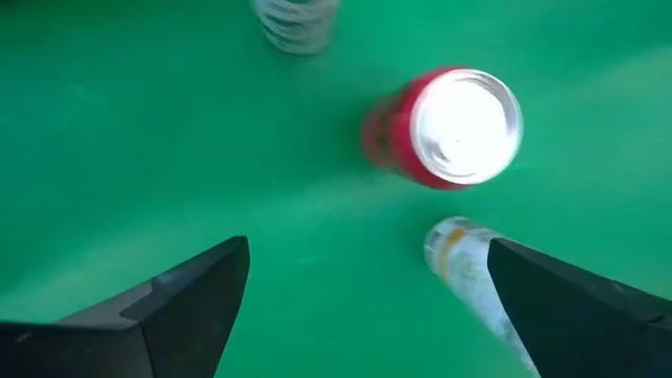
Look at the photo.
lateral move to align with the red can at column 446, row 126 - right 0.041 m
approach-axis distance from the fingertips to the red can at column 446, row 126 - 0.068 m
fingers-to-red can at column 446, row 126 vertical offset, tool frame - up 0.030 m
